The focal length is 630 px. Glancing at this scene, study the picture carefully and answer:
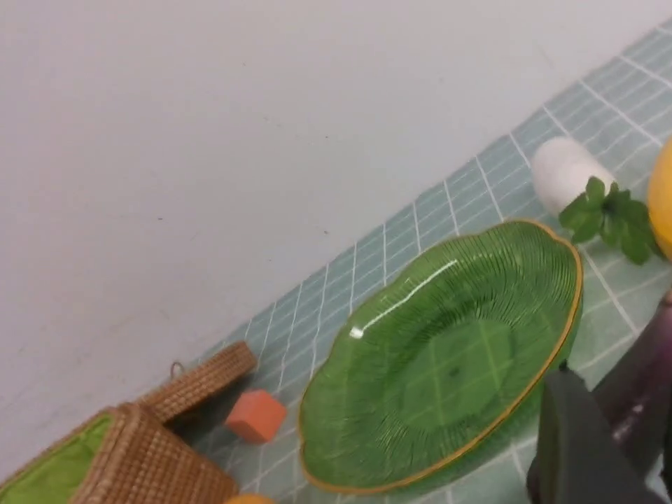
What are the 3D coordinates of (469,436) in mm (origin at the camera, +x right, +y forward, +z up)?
(86, 404, -119)

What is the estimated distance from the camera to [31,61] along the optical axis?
29.02 inches

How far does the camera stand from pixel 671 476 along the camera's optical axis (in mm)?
103

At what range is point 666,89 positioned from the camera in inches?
22.53

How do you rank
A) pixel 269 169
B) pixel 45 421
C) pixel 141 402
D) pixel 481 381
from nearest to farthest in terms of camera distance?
pixel 481 381 < pixel 141 402 < pixel 269 169 < pixel 45 421

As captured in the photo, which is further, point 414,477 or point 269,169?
point 269,169

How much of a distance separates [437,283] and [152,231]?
0.454 metres

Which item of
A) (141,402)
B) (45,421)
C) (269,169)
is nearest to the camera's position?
(141,402)

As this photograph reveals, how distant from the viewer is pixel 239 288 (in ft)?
2.915

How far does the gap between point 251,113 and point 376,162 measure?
0.522 ft

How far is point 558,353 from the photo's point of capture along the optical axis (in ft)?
1.150

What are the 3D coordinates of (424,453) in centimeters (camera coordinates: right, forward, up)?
(6.0, 42.4, -13.6)

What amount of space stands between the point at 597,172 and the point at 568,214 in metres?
0.066

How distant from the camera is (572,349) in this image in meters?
0.397

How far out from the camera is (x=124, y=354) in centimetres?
95.3

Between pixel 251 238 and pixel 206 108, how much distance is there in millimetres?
180

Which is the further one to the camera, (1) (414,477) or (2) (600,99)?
(2) (600,99)

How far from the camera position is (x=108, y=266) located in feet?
2.888

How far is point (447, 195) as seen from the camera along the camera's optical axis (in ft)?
2.427

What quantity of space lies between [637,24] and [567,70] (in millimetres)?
84

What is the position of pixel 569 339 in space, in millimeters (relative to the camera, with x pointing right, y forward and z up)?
(138, 366, -51)

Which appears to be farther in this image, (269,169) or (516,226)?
(269,169)

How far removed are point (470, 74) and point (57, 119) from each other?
48.1cm
